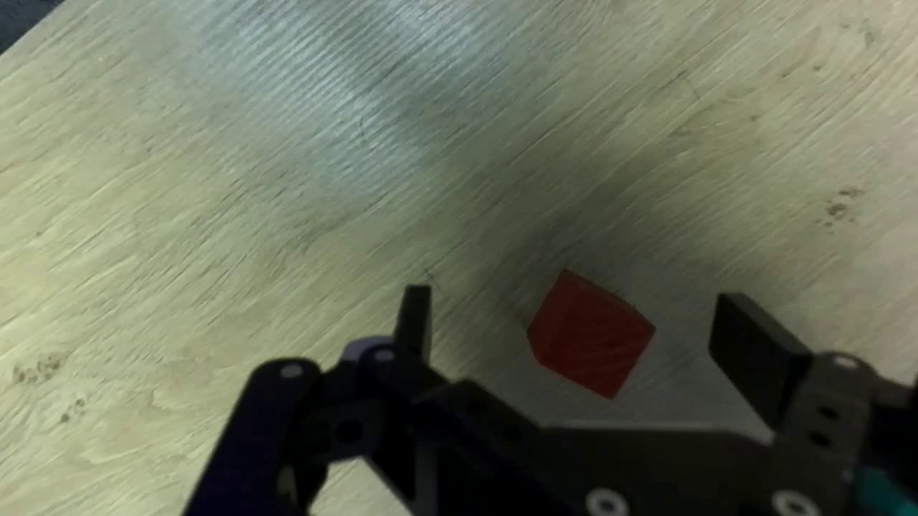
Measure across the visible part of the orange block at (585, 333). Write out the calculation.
Physical span ≈ 5.2 cm
Edge pixels: (540, 307), (637, 363)
Apparent span = √((637 - 540)² + (363 - 307)²) = 112 px
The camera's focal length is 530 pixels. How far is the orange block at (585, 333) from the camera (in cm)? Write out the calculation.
Distance from the camera = focal length × physical span / apparent span = 530 × 5.2 / 112 = 24.6 cm
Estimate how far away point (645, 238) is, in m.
0.262
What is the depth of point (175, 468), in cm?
27.9
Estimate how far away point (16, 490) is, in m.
0.281
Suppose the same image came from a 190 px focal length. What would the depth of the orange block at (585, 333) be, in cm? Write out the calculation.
Distance from the camera = focal length × physical span / apparent span = 190 × 5.2 / 112 = 8.8 cm
